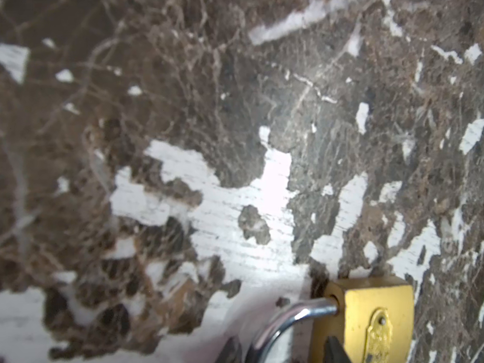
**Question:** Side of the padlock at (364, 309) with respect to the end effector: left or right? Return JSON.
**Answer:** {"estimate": "right"}

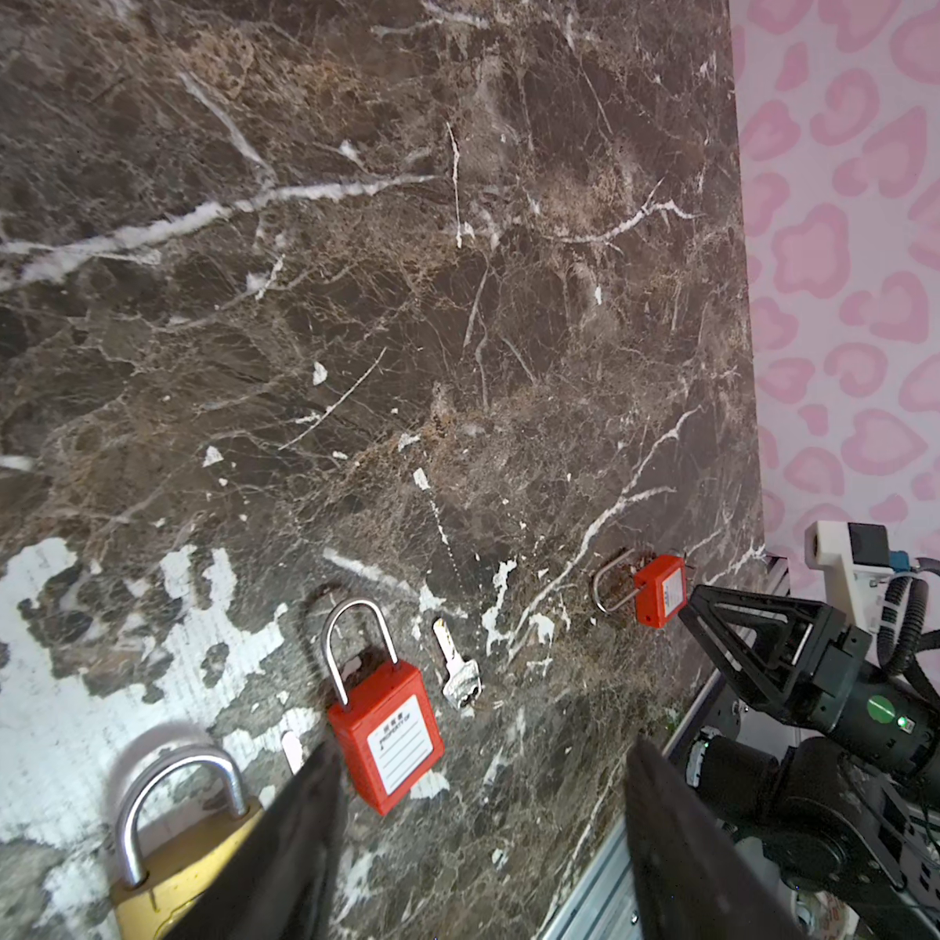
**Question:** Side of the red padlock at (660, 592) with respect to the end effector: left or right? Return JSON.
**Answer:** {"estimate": "right"}

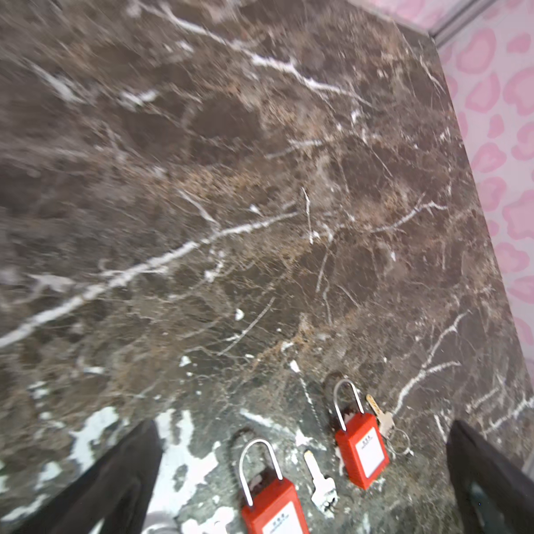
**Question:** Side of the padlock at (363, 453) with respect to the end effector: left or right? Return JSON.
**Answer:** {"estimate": "right"}

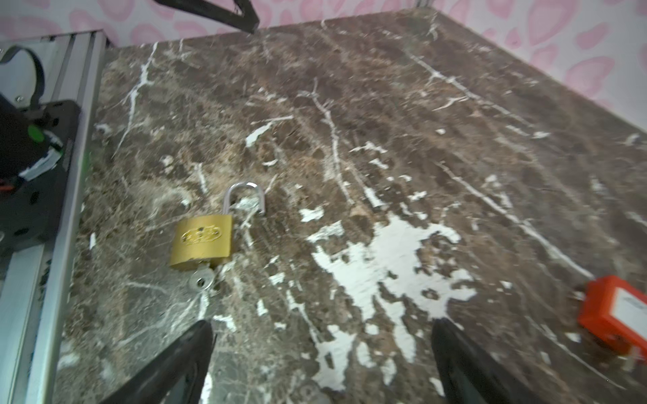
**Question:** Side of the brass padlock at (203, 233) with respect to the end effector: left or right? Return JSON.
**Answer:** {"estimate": "left"}

